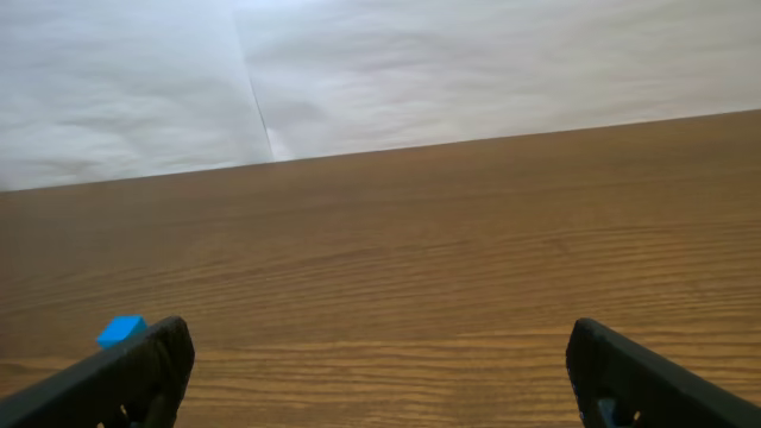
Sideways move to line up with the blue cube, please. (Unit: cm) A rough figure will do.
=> My estimate is 22 centimeters to the left.
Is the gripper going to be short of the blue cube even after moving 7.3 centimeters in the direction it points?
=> yes
